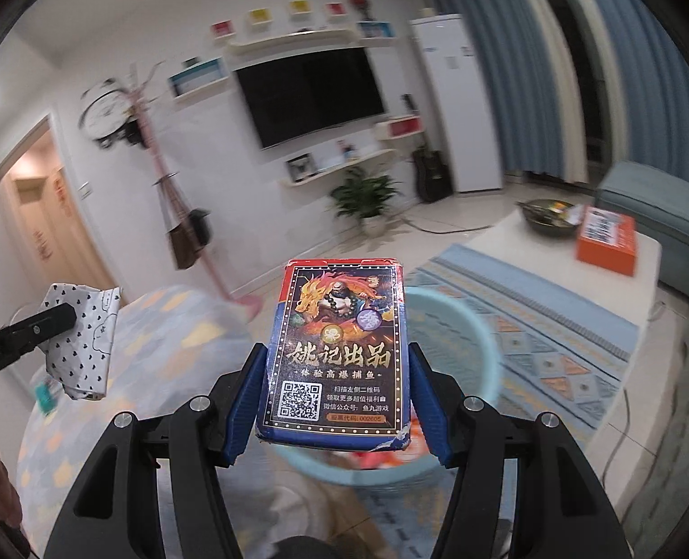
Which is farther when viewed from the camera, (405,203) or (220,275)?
(405,203)

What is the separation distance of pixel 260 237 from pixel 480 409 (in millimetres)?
1956

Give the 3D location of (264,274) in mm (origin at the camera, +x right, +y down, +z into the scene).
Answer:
(-591, -38, 1992)

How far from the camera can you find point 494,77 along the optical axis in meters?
1.733

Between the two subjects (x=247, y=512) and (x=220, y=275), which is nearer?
(x=247, y=512)

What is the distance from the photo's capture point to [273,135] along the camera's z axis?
1.643m

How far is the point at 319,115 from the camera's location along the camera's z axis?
173.8cm

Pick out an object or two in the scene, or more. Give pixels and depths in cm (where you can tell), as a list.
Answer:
- orange box [607,240]
- low white coffee table [564,256]: 67.1 cm
- colourful card box [339,355]: 10.8 cm

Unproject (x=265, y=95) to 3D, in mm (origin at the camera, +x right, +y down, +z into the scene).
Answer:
(-523, -1232, 1504)

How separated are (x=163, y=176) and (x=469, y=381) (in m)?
1.680

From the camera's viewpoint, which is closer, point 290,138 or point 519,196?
point 290,138

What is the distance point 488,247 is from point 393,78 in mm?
1992

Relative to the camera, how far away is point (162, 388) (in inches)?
8.84

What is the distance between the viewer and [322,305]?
4.90 inches

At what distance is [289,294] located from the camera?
130mm

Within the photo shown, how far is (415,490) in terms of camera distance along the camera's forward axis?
337 millimetres

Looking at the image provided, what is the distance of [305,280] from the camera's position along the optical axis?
0.134 meters

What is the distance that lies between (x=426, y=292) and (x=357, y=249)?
5.557 feet
